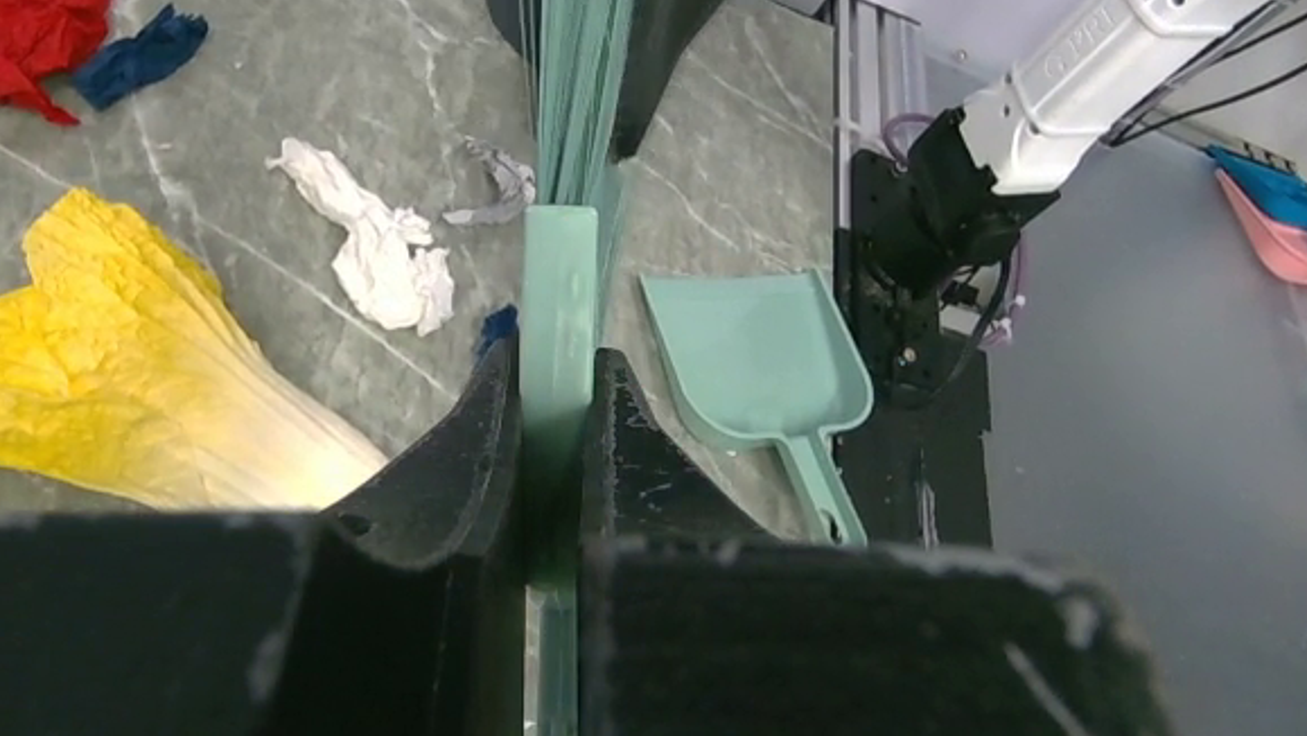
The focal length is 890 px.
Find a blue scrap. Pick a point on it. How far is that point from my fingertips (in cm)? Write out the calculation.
Where the fingertips would meet: at (571, 368), depth ≈ 14.9 cm
Blue scrap: at (136, 64), depth ≈ 52.0 cm
Ahead = object depth − fingertip depth = 52.0 − 14.9 = 37.1 cm
Right of the fingertips ≈ -27.3 cm
Down from the fingertips ≈ -13.6 cm
Distance = √(ahead² + right² + down²) = √(37.1² + (-27.3)² + (-13.6)²) = 48.0 cm
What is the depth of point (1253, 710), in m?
0.58
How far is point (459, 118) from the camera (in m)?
0.60
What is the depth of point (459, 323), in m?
0.53
